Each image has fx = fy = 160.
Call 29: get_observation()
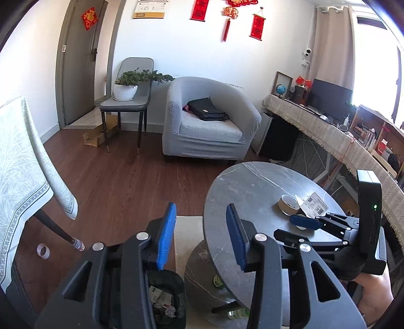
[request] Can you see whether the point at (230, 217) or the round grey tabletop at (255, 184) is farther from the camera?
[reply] round grey tabletop at (255, 184)
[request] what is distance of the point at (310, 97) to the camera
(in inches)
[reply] 53.6
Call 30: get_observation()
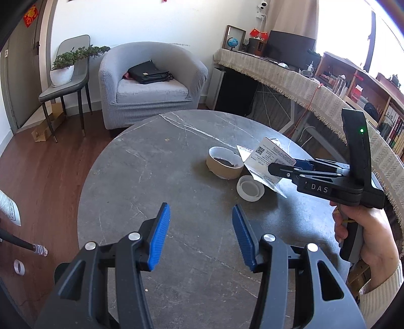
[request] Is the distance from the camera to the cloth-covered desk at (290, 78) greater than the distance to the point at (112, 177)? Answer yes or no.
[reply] Yes
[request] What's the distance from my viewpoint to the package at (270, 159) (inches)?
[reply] 8.3
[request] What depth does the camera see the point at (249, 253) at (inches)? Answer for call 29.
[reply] 2.9
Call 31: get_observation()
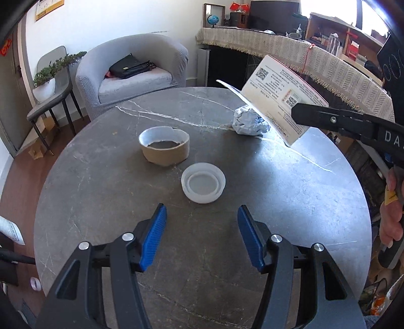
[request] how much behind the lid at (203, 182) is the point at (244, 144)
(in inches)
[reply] 1.8
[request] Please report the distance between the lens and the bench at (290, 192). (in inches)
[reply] 5.8
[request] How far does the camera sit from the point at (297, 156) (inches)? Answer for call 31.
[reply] 7.2
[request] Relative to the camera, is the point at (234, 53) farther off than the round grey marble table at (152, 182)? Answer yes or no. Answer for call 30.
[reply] Yes
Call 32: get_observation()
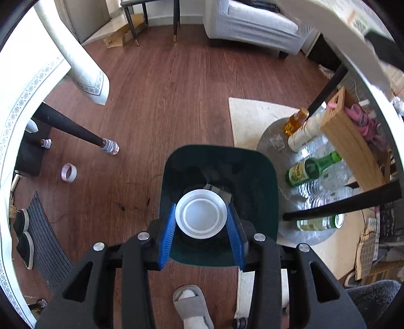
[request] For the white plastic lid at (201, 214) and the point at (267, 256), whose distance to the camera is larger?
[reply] white plastic lid at (201, 214)
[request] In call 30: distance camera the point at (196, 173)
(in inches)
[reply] 8.6
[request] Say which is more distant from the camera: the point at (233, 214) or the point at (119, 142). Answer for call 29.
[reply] point at (119, 142)
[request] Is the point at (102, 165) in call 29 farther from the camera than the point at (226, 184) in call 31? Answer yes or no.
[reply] Yes
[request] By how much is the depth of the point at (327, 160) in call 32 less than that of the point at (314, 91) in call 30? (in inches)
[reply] 13.3
